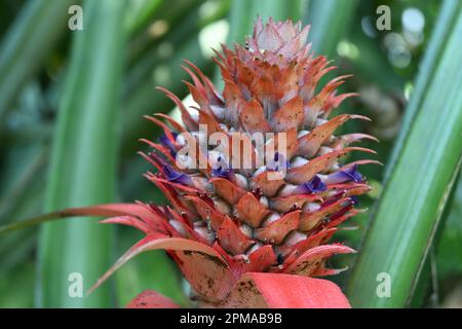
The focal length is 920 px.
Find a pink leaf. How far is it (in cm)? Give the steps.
Position in the image: (284, 292)
Edges: (216, 305), (344, 295)
Size in pixels = √((344 − 216)² + (305 − 295)²) = 128 px
Actual size ≈ 4.5 cm
Depth = focal length × actual size / size in pixels = 920 × 4.5 / 128 = 32.3 cm
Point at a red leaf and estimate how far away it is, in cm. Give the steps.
Position in the image: (161, 245)
Edges: (89, 289), (210, 247)
Size in pixels = √((210 − 89)² + (289 − 247)²) = 128 px
Actual size ≈ 4.7 cm
Depth = focal length × actual size / size in pixels = 920 × 4.7 / 128 = 33.8 cm
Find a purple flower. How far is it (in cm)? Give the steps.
Position in the image: (345, 176)
Edges: (325, 180), (360, 174)
Size in pixels = √((360 − 325)² + (180 − 174)²) = 36 px
Actual size ≈ 1.4 cm
Depth = focal length × actual size / size in pixels = 920 × 1.4 / 36 = 35.8 cm
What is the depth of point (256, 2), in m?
0.488
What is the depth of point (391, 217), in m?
0.403
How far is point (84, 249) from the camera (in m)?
0.478
